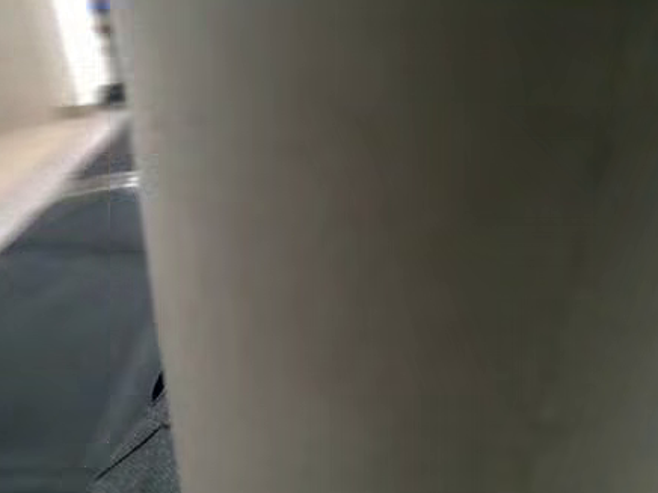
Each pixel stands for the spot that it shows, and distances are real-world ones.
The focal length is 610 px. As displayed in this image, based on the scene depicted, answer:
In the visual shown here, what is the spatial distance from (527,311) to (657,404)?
1.5 cm

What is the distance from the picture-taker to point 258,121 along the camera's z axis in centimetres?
4.2

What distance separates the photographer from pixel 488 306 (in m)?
0.044

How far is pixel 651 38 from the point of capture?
37 millimetres

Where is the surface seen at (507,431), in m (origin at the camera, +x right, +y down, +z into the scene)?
(0.014, 0.015, 0.049)

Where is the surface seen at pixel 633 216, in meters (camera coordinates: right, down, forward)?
(0.020, -0.002, 0.041)

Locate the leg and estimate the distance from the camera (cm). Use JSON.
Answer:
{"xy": [424, 258], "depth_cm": 4.3}

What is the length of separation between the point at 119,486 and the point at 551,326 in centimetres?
5.0

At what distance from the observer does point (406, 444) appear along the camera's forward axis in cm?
5.0

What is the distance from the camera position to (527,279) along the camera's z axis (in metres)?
0.043

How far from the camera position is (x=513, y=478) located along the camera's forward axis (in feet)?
0.167

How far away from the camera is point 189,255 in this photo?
0.049 metres

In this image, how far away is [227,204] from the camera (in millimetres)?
45
